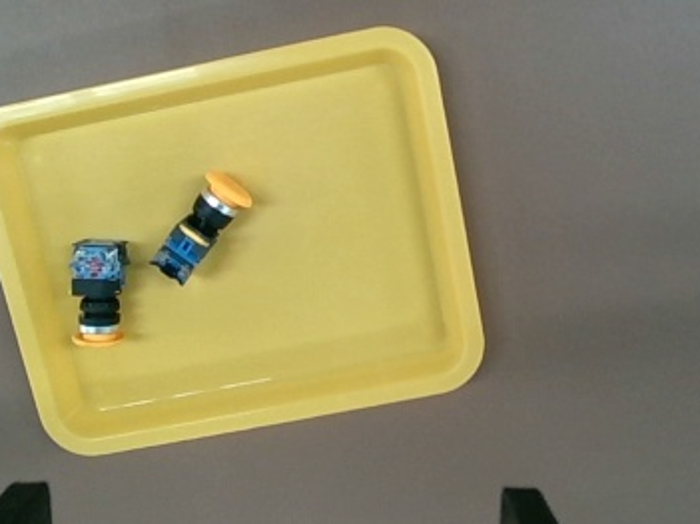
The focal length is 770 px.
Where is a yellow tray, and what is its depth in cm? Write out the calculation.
Location: (334, 301)
Edge pixels: (4, 291), (458, 200)
Span in the image = √((458 - 4)² + (291 - 200)²) = 463 px
Physical span ≈ 33.1 cm
Distance from the camera = focal length · physical span / span in the image = 770 · 33.1 / 463 = 55.0 cm
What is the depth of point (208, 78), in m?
0.53
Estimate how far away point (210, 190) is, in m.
0.54
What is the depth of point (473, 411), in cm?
59.1
